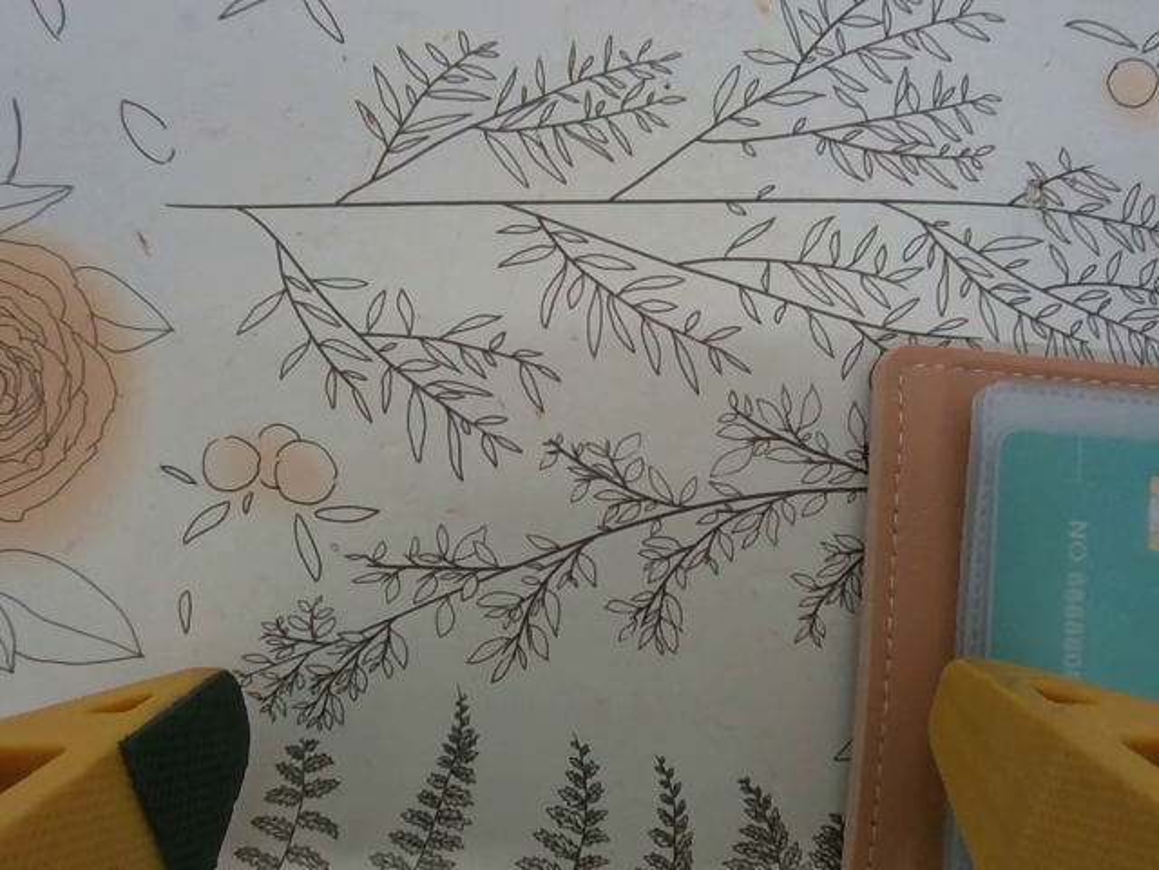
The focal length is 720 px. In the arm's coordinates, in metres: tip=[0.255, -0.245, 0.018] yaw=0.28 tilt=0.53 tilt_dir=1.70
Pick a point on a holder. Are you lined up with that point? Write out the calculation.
Holder: pixel (915, 600)
Going straight down, the gripper lands at: (580, 680)
Error right in the picture ~ 0.051 m
Error up in the picture ~ 0.010 m
Picture right, in the arm's axes = (cos(yaw), sin(yaw)) = (cos(0.28), sin(0.28)) = (0.961, 0.276)
Picture up, in the arm's axes = (-sin(yaw), cos(yaw)) = (-0.276, 0.961)
Move = error right * picture right + error up * picture up = 0.051 * (0.961, 0.276) + 0.010 * (-0.276, 0.961) = (0.046, 0.024) m
Target = tip + move = (0.255, -0.245) + (0.046, 0.024) = (0.301, -0.221) m
Length of the move = sqrt(0.046**2 + 0.024**2) = 0.052 m
Lined up (within 0.02 m)? 0.052 >= 0.02, so no
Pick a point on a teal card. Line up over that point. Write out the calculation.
Teal card: pixel (1067, 526)
Going straight down, the gripper lands at: (580, 680)
Error right in the picture ~ 0.071 m
Error up in the picture ~ 0.021 m
Picture right, in the arm's axes = (cos(yaw), sin(yaw)) = (cos(0.28), sin(0.28)) = (0.961, 0.276)
Picture up, in the arm's axes = (-sin(yaw), cos(yaw)) = (-0.276, 0.961)
Move = error right * picture right + error up * picture up = 0.071 * (0.961, 0.276) + 0.021 * (-0.276, 0.961) = (0.062, 0.040) m
Target = tip + move = (0.255, -0.245) + (0.062, 0.040) = (0.317, -0.205) m
Length of the move = sqrt(0.062**2 + 0.040**2) = 0.074 m
Lined up before the move (within 0.02 m)? 0.074 >= 0.02, so no
